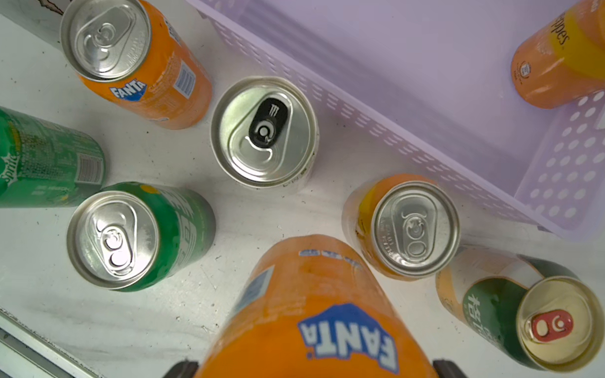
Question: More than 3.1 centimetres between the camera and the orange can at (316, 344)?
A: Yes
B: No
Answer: A: Yes

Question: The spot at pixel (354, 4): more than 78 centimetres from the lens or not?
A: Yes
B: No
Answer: B: No

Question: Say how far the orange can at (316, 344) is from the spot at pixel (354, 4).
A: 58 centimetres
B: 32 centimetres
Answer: B: 32 centimetres

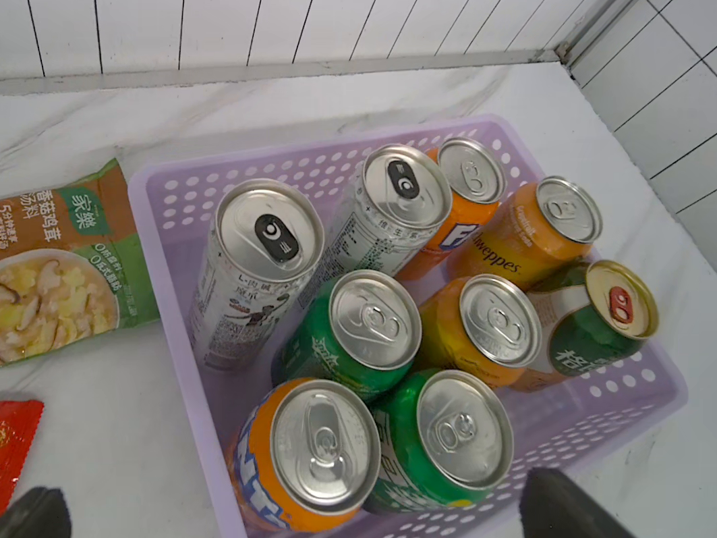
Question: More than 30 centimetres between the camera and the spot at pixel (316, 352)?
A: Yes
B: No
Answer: B: No

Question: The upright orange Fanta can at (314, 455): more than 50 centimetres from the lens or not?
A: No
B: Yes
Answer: A: No

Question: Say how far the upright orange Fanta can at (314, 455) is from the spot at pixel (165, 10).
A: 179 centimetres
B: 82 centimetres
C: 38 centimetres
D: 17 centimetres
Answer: C: 38 centimetres

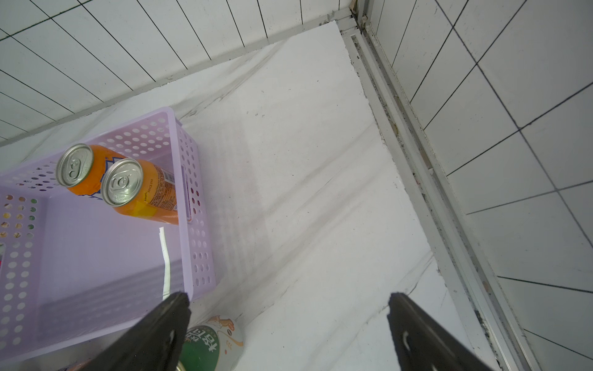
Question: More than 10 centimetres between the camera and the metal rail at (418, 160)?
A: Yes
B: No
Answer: A: Yes

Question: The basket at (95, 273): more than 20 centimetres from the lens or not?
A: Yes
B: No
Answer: A: Yes

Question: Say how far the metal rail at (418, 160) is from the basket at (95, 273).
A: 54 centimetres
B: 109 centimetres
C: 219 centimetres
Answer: A: 54 centimetres

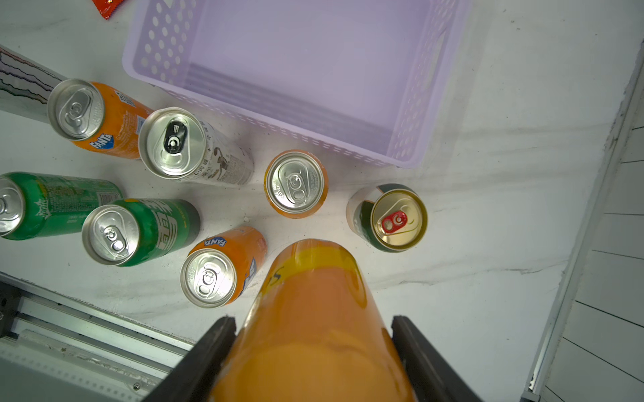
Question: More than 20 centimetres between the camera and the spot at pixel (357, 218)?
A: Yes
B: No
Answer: A: Yes

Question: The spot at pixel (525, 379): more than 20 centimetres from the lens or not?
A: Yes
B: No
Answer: A: Yes

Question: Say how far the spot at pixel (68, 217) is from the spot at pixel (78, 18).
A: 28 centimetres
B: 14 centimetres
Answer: A: 28 centimetres

